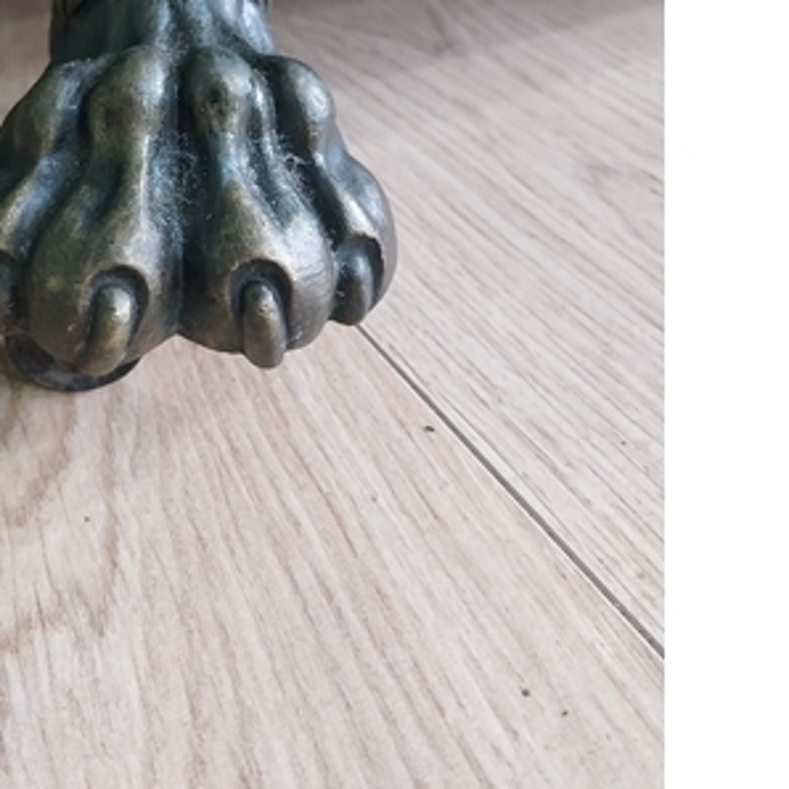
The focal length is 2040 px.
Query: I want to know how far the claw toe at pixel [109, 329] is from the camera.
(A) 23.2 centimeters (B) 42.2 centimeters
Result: (B) 42.2 centimeters
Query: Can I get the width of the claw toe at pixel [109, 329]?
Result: 0.9 centimeters
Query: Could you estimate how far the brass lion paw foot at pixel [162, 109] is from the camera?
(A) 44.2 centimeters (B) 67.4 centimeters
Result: (A) 44.2 centimeters
